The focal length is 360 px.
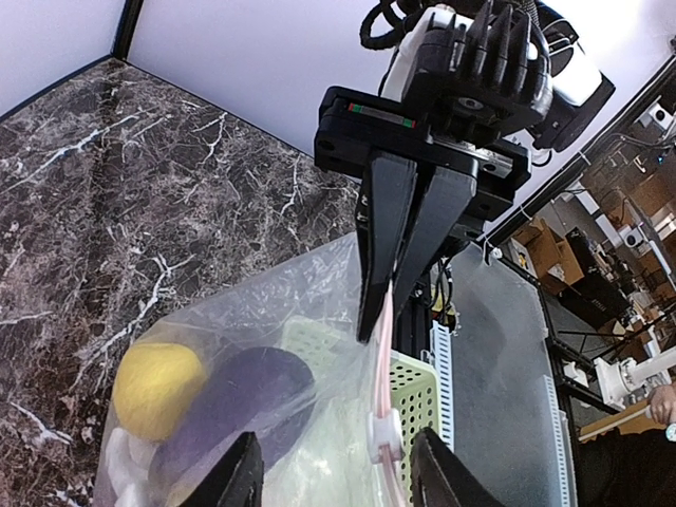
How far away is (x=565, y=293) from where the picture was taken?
118.45 inches

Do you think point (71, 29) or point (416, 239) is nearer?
point (416, 239)

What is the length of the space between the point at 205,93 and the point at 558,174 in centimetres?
81.8

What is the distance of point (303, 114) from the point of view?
72.2 centimetres

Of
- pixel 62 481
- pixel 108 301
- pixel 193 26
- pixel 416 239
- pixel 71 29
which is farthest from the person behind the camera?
pixel 193 26

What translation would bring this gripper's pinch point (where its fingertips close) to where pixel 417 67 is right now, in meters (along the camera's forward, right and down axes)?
(-0.012, 0.019, -0.101)

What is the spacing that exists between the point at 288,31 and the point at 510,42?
66.7 cm

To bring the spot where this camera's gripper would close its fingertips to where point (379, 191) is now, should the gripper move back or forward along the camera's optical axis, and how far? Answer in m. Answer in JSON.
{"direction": "forward", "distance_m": 0.054}

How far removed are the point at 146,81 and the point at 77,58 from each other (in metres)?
0.158

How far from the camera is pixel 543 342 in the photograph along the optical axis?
795 millimetres

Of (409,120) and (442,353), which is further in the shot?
(442,353)

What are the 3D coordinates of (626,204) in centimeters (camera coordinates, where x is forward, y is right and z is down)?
(65.7, 71.0, -12.0)

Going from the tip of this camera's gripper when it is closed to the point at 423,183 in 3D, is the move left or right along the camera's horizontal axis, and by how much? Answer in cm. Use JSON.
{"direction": "right", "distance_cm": 3.8}

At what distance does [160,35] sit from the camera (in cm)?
62.2

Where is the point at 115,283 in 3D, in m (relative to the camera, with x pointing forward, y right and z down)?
(0.361, -0.242, 0.033)

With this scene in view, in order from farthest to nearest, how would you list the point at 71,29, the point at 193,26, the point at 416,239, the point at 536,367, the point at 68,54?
1. the point at 536,367
2. the point at 193,26
3. the point at 68,54
4. the point at 71,29
5. the point at 416,239

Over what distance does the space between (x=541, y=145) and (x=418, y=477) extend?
1.512 feet

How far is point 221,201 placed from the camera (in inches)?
20.60

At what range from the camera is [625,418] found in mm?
1299

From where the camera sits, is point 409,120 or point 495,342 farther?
point 495,342

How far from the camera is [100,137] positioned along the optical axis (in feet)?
1.519

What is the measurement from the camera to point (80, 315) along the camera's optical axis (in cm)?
31.7

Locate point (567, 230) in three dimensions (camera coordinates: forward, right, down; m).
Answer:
(3.483, 2.690, -0.271)

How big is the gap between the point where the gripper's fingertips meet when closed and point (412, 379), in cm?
36.8

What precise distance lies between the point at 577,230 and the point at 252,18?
12.539ft

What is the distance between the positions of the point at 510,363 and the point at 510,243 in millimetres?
2873

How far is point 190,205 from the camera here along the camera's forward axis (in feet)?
1.592
